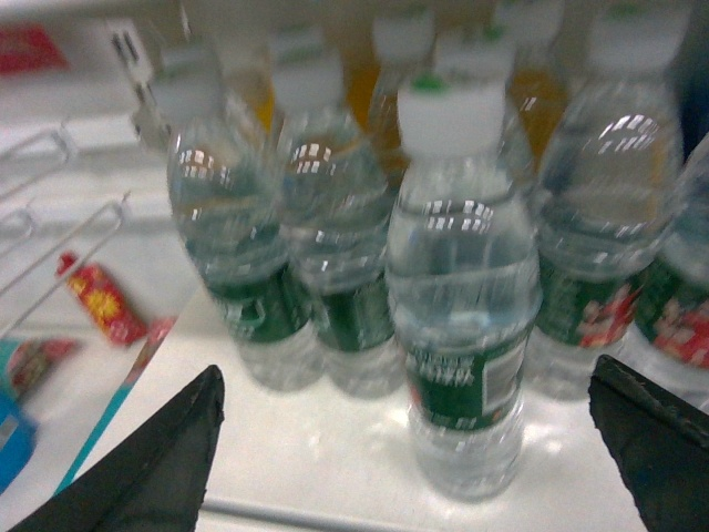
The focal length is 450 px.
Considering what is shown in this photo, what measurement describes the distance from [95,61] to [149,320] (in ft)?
1.382

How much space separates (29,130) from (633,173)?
595 mm

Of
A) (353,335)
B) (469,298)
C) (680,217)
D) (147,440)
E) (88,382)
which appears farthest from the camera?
(88,382)

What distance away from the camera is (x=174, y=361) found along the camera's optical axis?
38.1 centimetres

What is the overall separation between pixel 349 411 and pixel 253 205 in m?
0.164

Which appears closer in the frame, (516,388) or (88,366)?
(516,388)

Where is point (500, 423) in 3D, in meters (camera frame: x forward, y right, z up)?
(0.199, 0.062, -0.067)

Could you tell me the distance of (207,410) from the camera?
0.295 ft

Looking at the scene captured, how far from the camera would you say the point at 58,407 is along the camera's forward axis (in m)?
0.673

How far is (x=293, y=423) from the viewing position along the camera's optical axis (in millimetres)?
315

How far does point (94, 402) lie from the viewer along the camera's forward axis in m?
0.666

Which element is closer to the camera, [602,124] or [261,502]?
[602,124]

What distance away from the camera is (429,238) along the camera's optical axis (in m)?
0.148

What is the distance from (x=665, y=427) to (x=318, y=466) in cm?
24.6

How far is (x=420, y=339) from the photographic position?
16.5 centimetres

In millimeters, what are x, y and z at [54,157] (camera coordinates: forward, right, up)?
(538, -377, 145)

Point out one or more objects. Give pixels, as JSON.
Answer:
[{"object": "water", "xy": [464, 300]}]

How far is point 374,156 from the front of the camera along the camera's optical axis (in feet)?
0.730
